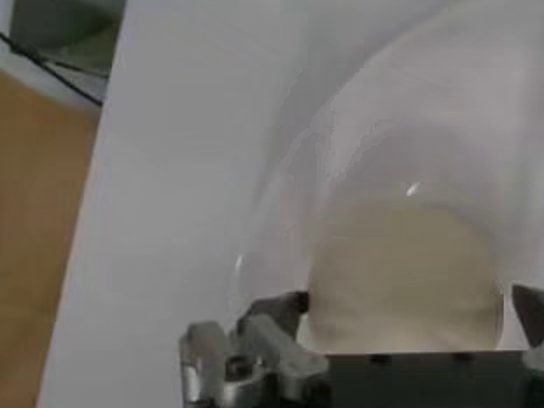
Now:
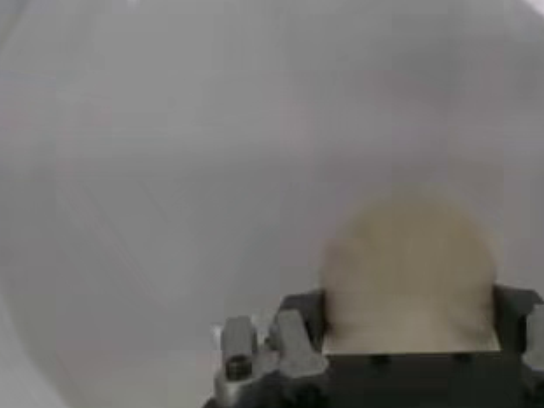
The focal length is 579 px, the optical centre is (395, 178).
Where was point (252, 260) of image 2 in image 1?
out of view
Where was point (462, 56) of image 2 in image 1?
out of view
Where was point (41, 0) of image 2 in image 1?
[313, 129]
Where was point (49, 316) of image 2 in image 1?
out of view
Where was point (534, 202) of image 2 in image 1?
out of view
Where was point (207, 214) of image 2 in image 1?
hidden
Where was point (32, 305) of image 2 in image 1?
out of view
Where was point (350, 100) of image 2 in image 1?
out of view
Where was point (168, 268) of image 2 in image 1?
out of view
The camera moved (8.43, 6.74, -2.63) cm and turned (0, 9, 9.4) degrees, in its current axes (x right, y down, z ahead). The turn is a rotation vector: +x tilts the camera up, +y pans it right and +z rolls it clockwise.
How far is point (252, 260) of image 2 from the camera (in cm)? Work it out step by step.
Same point in image 1: out of view, so can't triangulate
Estimated depth ≈ 28.1 cm
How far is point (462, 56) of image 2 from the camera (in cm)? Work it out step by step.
Same point in image 1: out of view, so can't triangulate
Estimated depth ≈ 29.2 cm
